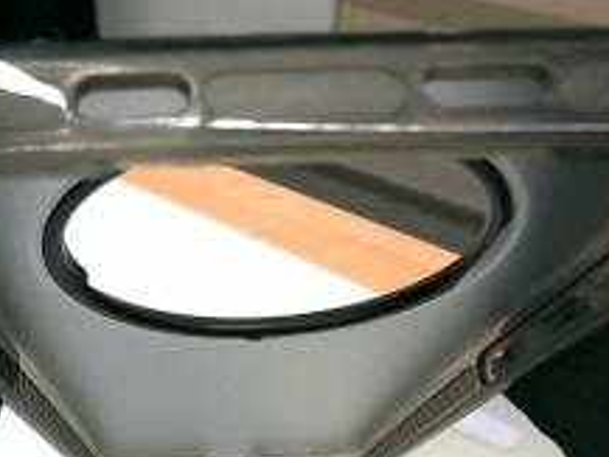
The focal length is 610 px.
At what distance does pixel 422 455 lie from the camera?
0.352 m

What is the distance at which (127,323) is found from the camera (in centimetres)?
7.3

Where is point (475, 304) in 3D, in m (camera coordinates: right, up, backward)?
(0.020, -0.009, -0.076)

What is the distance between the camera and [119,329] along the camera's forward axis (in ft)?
0.242

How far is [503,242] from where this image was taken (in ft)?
0.212

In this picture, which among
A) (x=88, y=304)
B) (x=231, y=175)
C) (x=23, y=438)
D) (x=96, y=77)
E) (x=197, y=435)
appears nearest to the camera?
(x=96, y=77)

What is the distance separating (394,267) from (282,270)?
3.93 inches

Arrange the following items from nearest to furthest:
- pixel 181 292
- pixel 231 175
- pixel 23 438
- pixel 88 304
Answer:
pixel 88 304, pixel 23 438, pixel 181 292, pixel 231 175

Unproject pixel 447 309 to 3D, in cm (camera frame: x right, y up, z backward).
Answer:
(1.7, -1.0, -7.7)

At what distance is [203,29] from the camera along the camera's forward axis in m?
1.666

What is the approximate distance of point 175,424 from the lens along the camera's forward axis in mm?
119

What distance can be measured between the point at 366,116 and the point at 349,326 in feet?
0.132

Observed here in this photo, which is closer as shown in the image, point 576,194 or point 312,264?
point 576,194

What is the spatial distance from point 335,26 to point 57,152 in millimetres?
1559

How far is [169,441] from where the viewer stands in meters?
0.136

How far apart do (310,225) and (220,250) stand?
0.317ft

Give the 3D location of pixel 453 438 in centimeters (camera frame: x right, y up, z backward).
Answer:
(7.7, -11.1, -33.5)

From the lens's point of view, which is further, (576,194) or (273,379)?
(273,379)

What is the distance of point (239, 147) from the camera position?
43mm

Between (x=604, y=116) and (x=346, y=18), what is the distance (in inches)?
60.98

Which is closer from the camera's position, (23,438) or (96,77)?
(96,77)

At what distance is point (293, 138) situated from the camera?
0.142ft
